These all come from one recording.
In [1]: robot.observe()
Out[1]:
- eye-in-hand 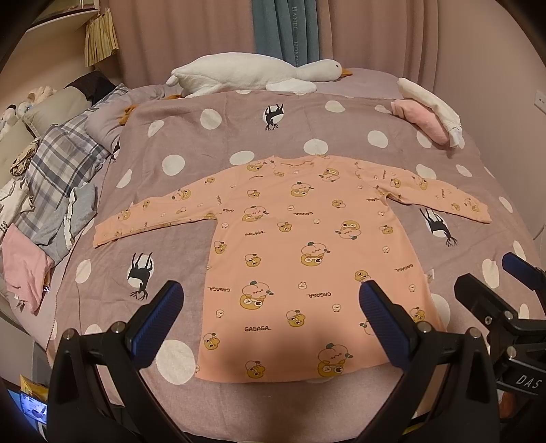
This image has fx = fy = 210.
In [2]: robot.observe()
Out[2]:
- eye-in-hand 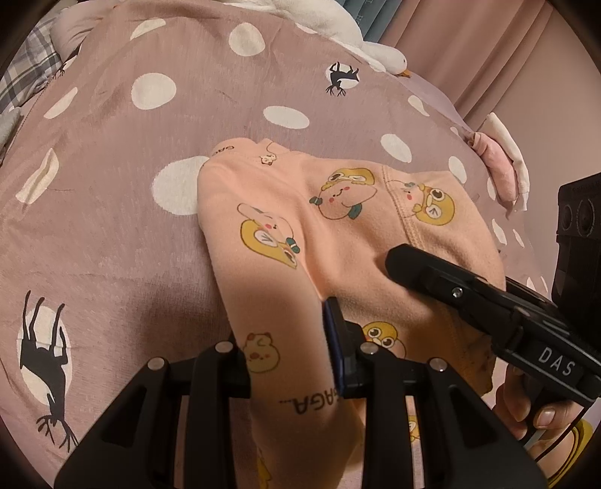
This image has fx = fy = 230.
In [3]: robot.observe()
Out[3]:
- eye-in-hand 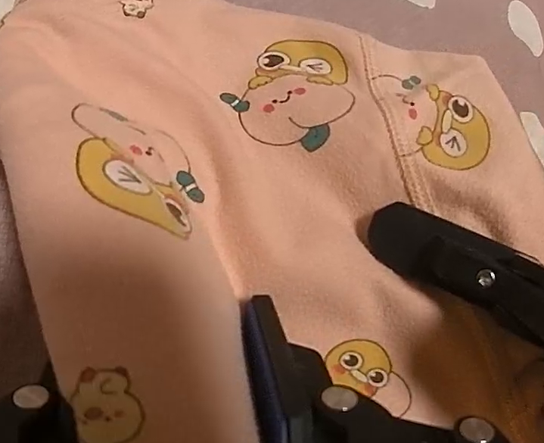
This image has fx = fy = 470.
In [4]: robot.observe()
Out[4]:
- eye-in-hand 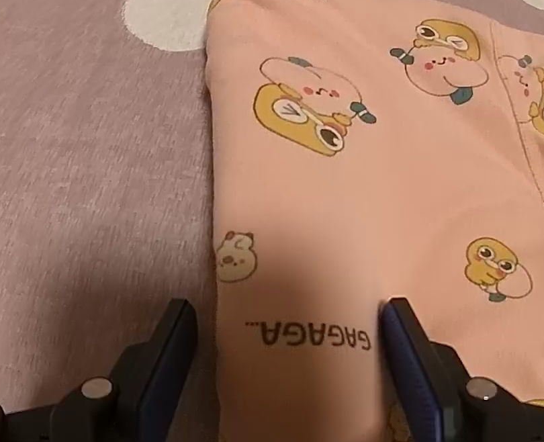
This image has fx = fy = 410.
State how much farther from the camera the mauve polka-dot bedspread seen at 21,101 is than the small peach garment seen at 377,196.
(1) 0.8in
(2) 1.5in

1

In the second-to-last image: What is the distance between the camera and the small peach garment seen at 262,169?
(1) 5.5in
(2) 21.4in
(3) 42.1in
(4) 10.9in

1

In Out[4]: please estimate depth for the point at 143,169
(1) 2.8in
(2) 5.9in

2

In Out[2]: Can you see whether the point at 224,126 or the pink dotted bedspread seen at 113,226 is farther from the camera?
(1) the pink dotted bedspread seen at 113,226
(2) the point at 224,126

2

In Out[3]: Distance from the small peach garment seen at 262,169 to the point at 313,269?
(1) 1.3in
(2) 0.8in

1

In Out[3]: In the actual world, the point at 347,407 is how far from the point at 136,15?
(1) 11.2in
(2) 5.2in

2

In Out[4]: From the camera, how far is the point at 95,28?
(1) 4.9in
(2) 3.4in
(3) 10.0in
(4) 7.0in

4

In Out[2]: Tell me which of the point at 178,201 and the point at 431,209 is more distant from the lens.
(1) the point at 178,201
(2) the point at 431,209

1

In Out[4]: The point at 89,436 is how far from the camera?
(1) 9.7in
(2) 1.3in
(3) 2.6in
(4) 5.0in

3

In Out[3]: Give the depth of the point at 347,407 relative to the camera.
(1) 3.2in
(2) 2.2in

1

